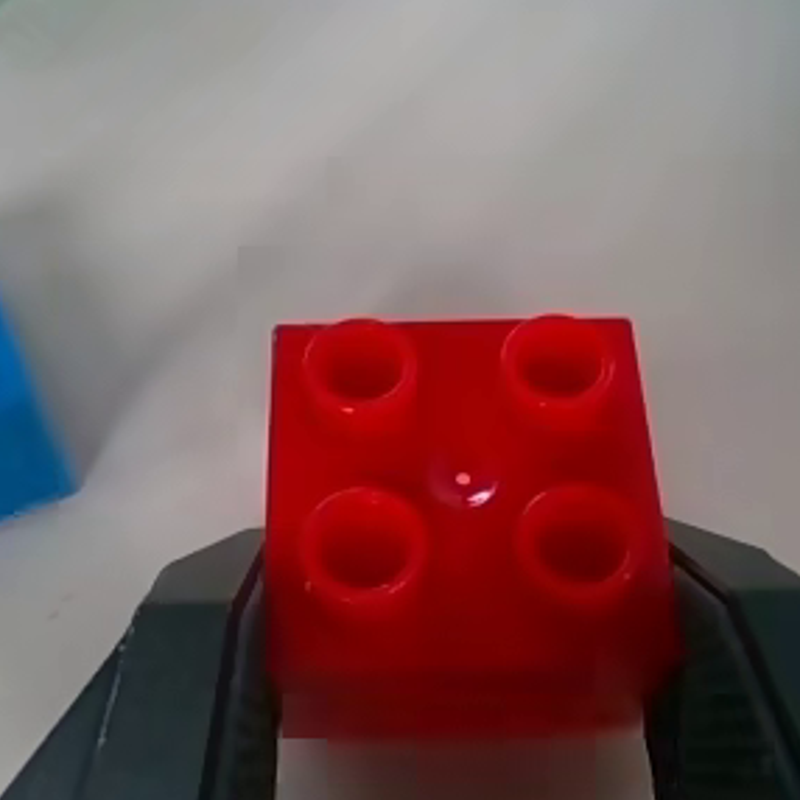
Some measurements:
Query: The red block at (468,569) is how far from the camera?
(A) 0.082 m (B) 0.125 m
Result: (A)
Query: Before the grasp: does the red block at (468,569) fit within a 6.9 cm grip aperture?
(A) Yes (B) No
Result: (A)
